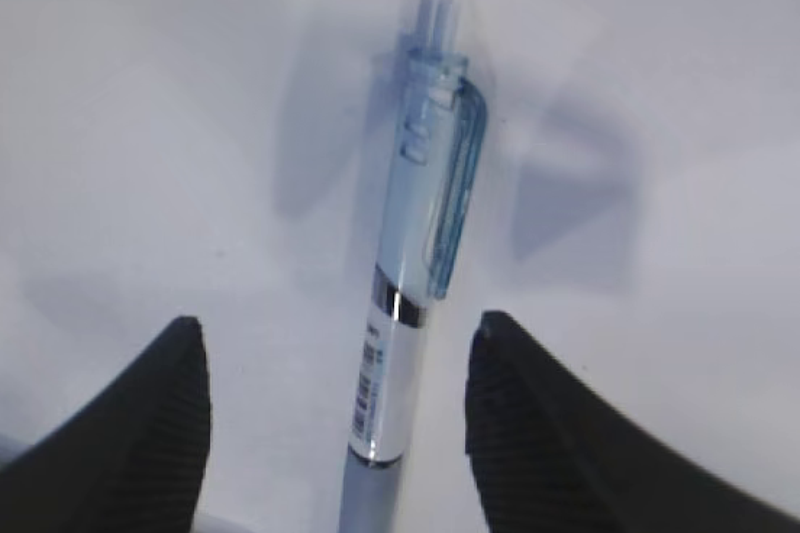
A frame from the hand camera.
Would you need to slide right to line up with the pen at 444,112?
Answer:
Yes.
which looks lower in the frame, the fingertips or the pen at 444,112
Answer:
The fingertips.
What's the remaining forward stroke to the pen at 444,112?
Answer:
2.4 cm.
